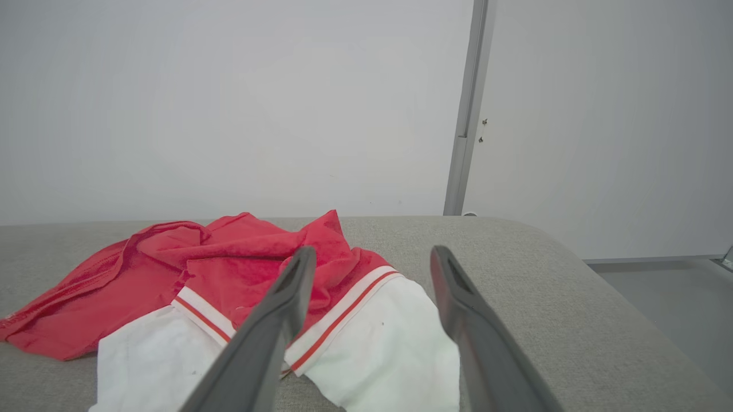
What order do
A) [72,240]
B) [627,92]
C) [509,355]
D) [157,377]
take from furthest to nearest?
1. [627,92]
2. [72,240]
3. [157,377]
4. [509,355]

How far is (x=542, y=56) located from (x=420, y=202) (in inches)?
14.37

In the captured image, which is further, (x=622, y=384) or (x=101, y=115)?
(x=101, y=115)

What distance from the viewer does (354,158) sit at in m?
0.541

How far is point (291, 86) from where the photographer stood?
1.564ft

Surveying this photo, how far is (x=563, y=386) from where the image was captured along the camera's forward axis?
207 mm

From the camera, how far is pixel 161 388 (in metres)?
0.187

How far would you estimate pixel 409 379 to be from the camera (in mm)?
199

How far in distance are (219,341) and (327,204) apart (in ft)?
1.254

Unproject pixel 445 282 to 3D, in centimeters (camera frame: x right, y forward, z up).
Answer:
(2.4, 8.6, -2.4)

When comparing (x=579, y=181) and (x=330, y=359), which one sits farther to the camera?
(x=579, y=181)

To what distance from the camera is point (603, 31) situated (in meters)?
0.520

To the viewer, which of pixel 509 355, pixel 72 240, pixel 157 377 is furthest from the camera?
pixel 72 240

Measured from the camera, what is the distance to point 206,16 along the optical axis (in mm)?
424

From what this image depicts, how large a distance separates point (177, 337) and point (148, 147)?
1.412 feet

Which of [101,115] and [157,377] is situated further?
[101,115]

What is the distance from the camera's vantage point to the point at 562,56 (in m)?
0.534

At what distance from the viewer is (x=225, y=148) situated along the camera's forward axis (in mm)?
512

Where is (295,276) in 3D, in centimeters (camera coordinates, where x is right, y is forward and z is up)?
(-2.2, 9.1, -2.3)

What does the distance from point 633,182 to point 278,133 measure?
0.850m

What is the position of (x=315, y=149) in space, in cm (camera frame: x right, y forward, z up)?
(-9.2, 52.8, 10.4)

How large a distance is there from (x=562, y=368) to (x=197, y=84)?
59.9 cm

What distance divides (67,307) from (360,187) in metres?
0.437
